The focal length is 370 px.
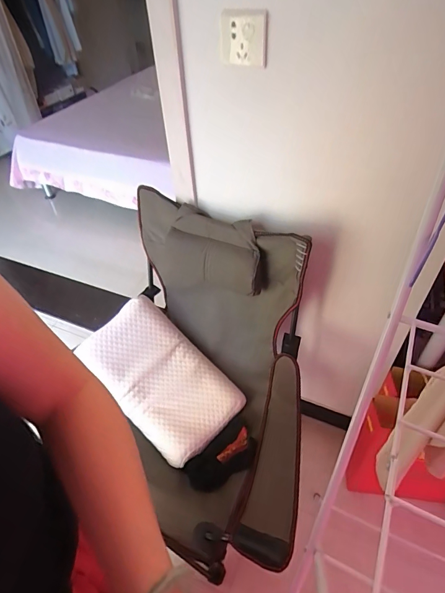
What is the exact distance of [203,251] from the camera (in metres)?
0.971

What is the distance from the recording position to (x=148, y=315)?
3.770 feet

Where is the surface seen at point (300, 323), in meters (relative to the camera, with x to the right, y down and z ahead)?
(0.215, 0.074, 1.016)

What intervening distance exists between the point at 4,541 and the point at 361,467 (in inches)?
39.88

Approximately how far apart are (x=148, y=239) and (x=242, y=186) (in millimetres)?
348

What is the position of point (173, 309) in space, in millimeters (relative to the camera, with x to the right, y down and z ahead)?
(-158, 41, 1200)

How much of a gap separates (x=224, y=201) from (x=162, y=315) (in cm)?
45.5

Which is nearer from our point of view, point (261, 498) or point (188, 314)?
point (261, 498)

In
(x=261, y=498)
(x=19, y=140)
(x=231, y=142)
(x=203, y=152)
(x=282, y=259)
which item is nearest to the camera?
(x=282, y=259)

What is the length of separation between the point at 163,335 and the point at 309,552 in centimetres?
69.1

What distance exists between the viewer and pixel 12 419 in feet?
1.381

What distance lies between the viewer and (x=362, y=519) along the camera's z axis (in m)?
1.136

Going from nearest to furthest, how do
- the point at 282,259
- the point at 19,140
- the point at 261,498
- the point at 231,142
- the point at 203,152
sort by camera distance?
the point at 282,259
the point at 261,498
the point at 231,142
the point at 203,152
the point at 19,140

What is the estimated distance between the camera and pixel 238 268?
0.925 metres

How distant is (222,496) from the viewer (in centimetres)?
94.0

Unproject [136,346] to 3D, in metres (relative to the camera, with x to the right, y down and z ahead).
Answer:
(-0.263, 0.153, 1.128)

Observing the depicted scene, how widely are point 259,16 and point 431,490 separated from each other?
53.88 inches

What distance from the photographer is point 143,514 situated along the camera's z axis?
0.286m

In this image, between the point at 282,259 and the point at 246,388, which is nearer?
the point at 282,259

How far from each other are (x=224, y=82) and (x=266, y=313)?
56.8 cm

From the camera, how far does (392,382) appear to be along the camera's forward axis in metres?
1.080

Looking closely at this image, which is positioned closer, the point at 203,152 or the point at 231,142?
the point at 231,142

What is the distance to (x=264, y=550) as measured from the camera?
28.00 inches
